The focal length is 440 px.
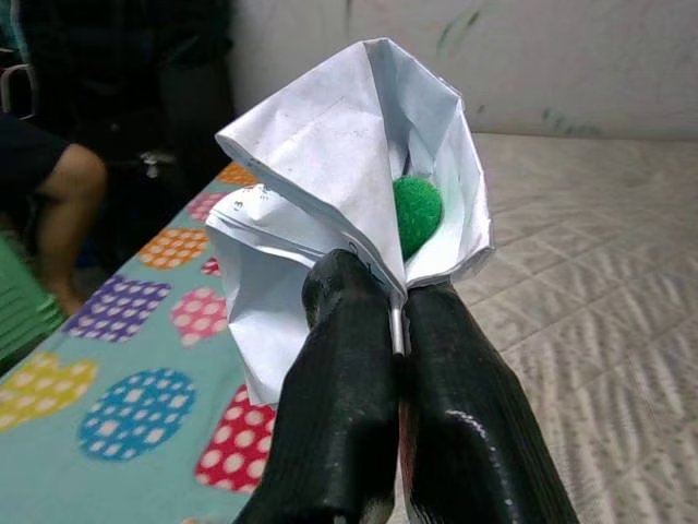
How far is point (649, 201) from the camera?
929mm

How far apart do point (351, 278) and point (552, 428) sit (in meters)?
0.511

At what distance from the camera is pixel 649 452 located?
1.538ft

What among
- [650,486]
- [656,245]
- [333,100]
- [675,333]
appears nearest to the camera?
[333,100]

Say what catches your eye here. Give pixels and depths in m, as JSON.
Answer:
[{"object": "small round green ball", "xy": [419, 209], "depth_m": 0.103}]

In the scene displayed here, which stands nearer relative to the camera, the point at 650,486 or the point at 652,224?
the point at 650,486

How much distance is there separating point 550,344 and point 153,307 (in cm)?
58.8

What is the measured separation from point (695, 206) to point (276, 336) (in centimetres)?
108.1

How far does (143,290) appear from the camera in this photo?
728 millimetres

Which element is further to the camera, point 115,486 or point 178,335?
point 178,335

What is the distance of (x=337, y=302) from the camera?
73 mm

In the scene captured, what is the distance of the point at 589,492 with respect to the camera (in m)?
0.437

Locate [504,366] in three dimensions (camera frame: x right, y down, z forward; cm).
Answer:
(2.4, 1.6, 6.7)

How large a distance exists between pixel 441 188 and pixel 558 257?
0.753 metres

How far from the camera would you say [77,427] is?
51.8 centimetres

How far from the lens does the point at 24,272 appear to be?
101.3 centimetres

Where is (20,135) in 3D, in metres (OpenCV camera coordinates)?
(-0.681, -0.258, 0.924)

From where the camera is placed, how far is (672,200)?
3.053ft
